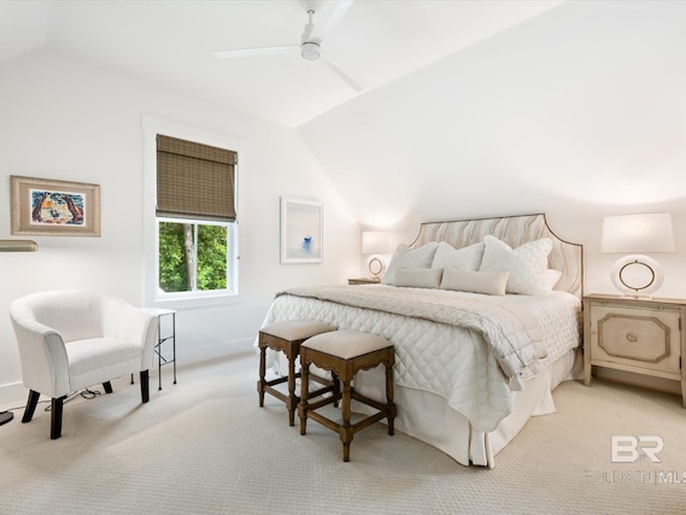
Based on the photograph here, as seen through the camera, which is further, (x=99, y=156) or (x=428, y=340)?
(x=99, y=156)

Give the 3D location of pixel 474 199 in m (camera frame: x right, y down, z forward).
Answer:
(1.51, -0.67, 4.10)

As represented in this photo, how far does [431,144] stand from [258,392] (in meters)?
2.96

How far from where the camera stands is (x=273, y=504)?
5.21ft

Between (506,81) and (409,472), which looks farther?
(506,81)

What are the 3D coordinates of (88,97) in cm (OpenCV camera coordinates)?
(-214, -135, 303)

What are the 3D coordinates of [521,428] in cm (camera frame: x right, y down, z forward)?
(111, 107, 222)

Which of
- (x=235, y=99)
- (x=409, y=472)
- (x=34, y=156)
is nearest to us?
(x=409, y=472)

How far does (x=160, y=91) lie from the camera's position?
3441mm

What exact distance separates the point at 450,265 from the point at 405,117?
1595mm

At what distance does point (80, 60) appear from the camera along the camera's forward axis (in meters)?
2.98

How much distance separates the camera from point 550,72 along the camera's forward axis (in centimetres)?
271

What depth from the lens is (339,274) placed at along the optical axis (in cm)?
521

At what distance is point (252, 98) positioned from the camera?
369cm

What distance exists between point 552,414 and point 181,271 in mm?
3508

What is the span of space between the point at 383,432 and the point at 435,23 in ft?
9.08

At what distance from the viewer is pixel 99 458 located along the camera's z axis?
1.95 m

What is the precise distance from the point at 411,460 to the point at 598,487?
0.87 meters

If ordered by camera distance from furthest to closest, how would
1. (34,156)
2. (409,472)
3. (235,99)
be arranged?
(235,99) > (34,156) > (409,472)

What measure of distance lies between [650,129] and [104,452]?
426cm

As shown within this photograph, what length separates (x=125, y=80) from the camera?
323 cm

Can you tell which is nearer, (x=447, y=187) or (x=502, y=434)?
(x=502, y=434)

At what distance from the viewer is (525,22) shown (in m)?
2.49
